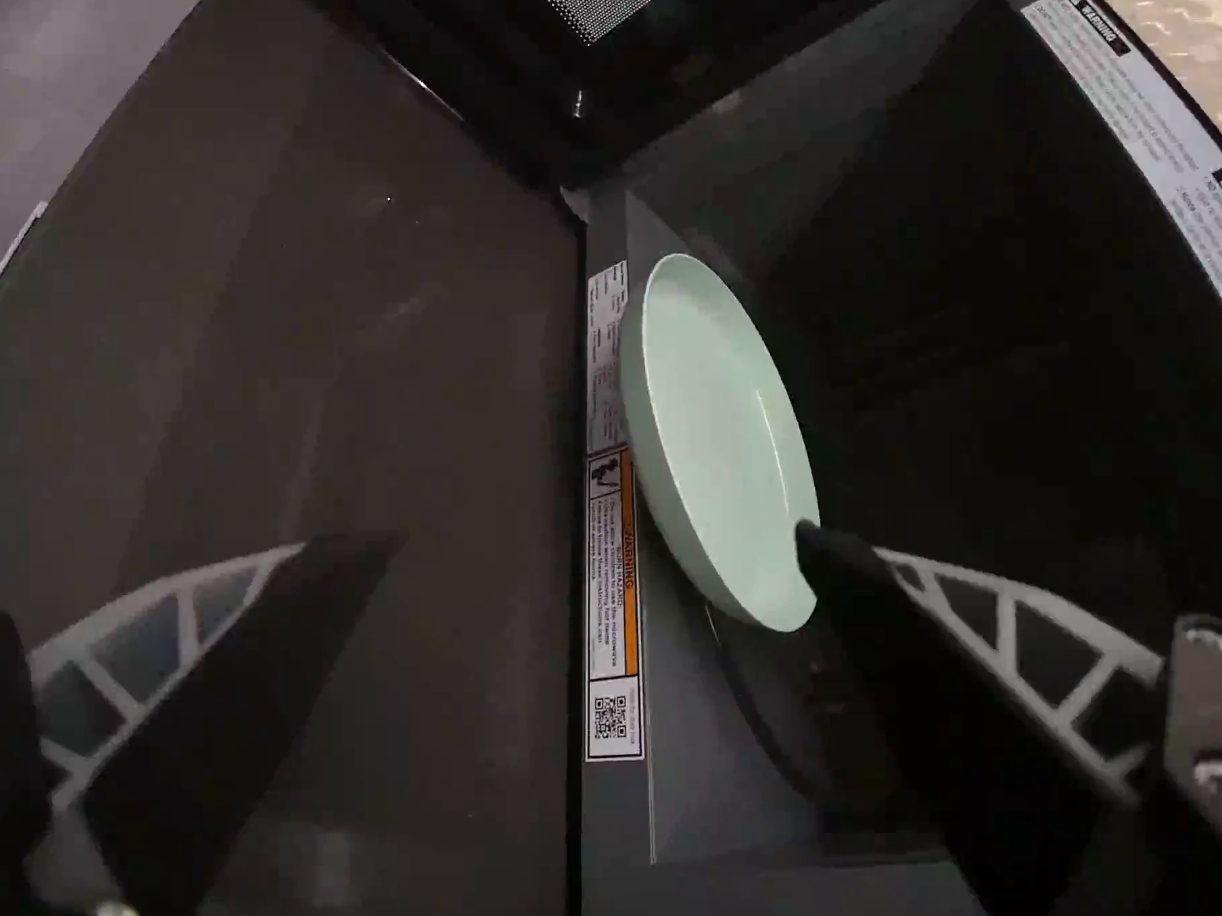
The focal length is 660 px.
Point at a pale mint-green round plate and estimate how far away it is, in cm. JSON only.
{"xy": [721, 460], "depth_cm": 33.7}
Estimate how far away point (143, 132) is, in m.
0.212
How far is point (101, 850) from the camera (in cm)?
4.9
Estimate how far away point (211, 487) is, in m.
0.192
